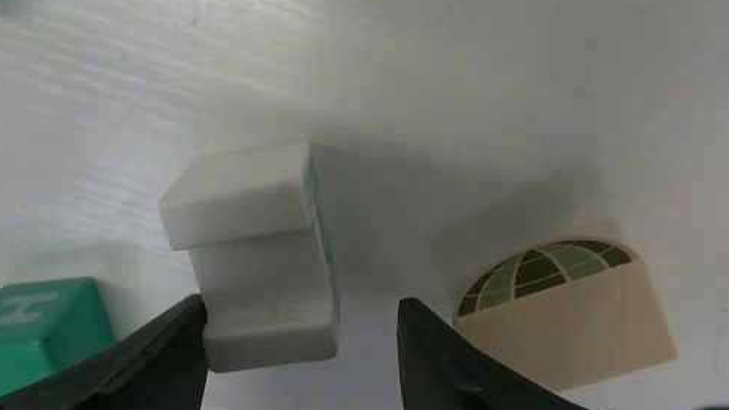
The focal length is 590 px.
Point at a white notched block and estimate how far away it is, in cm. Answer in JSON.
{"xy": [241, 210], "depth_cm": 11.9}
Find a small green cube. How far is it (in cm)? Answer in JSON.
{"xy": [33, 330], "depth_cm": 13.8}
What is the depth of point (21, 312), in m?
0.146
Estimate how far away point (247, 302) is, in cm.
13.2
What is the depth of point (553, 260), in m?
0.142
